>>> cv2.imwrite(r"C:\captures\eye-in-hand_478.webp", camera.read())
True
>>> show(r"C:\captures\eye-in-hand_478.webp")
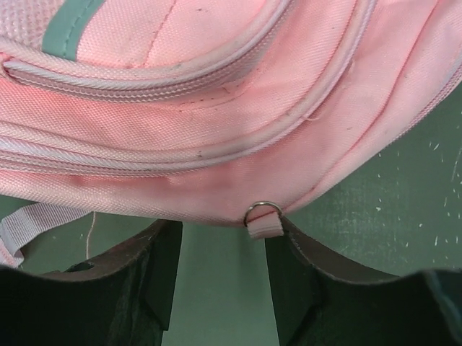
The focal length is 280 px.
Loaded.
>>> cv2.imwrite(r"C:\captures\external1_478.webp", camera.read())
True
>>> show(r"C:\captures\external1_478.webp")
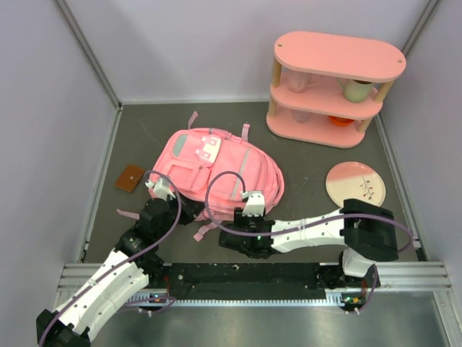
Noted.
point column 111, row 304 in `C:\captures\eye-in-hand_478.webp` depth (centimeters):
5.7
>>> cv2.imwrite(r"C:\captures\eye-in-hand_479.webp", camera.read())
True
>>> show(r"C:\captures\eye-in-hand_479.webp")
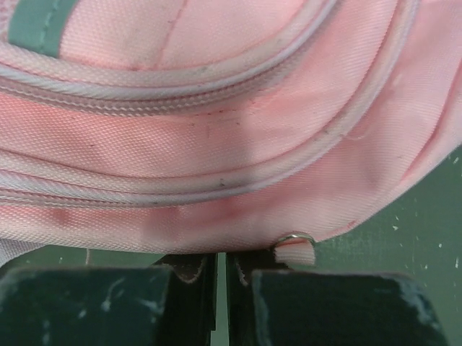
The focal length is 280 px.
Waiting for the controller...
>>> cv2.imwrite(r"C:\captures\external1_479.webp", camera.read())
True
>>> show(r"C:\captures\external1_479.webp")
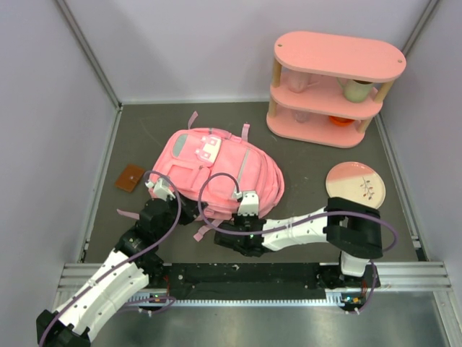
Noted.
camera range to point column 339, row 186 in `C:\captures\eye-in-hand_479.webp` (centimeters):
9.3
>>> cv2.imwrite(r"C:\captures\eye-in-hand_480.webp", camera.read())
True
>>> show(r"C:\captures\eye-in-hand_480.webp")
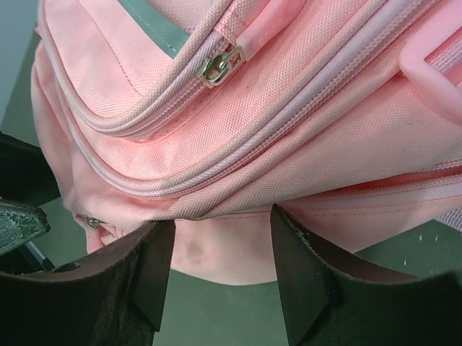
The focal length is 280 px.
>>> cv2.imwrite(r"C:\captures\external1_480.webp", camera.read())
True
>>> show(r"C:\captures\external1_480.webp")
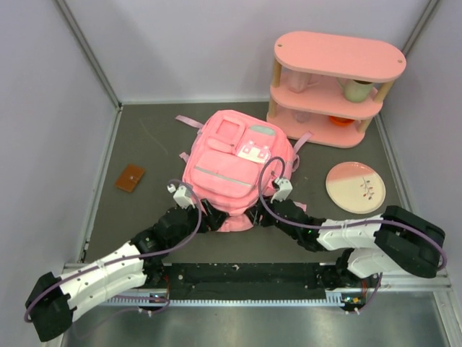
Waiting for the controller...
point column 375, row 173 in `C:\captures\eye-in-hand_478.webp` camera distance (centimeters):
19.0
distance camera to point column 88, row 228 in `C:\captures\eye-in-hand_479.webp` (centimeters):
7.9
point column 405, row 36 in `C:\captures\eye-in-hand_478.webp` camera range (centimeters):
11.3
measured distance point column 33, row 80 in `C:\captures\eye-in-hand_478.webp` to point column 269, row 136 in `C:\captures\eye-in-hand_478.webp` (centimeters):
7.6
